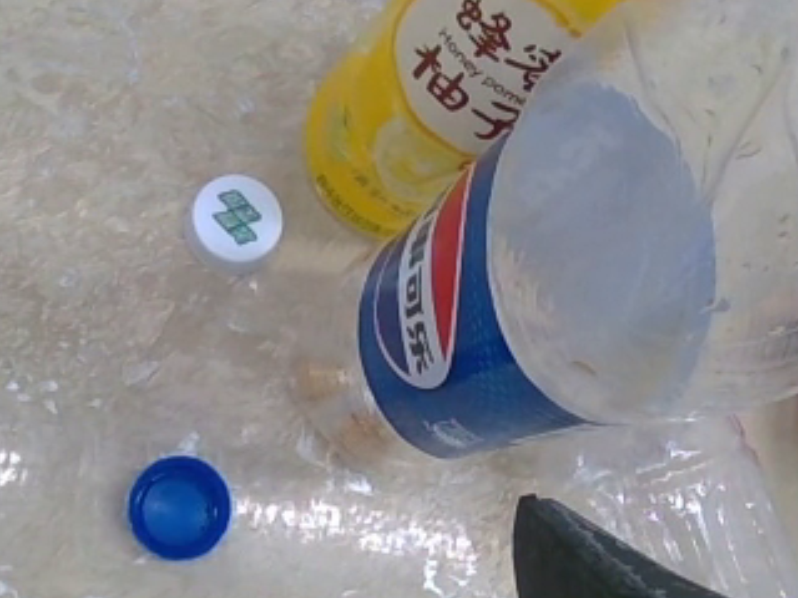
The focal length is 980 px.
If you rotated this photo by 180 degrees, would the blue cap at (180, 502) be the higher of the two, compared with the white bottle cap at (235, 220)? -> yes
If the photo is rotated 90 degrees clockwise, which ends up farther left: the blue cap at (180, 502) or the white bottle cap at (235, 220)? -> the blue cap
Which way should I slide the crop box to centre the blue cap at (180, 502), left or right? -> left
